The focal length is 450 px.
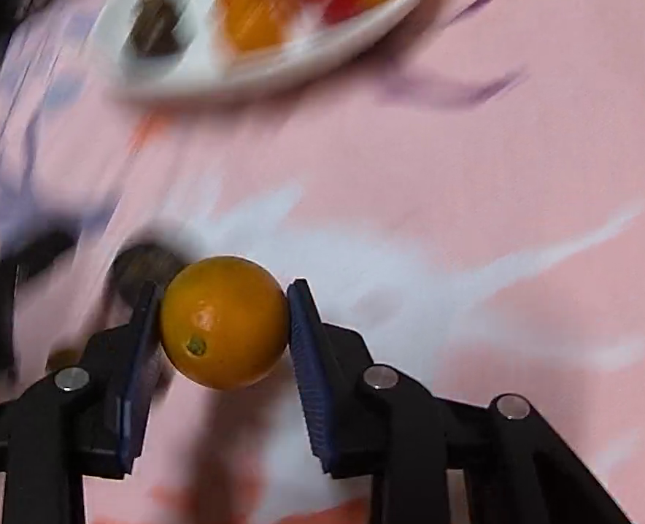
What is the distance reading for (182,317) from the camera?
0.103 meters

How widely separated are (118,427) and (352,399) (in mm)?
42

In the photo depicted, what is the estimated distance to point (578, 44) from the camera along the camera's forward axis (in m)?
0.187

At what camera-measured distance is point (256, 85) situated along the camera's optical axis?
0.211 meters

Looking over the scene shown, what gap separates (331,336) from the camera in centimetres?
9.8

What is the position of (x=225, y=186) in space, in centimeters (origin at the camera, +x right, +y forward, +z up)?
(-4.5, 20.2, 3.5)

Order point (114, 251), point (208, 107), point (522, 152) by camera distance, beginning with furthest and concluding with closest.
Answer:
point (208, 107) → point (114, 251) → point (522, 152)

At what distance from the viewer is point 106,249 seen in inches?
7.92

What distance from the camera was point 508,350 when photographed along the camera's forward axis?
0.462ft

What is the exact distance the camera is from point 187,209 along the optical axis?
0.201m

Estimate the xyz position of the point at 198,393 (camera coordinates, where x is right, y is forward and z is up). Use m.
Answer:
(-0.044, 0.160, -0.051)

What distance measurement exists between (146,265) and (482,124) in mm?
155

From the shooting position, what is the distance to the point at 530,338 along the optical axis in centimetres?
14.0

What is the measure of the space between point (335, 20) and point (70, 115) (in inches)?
7.64

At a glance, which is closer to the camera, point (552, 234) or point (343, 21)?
point (552, 234)

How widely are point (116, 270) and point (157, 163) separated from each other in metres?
0.075

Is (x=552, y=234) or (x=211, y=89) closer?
(x=552, y=234)
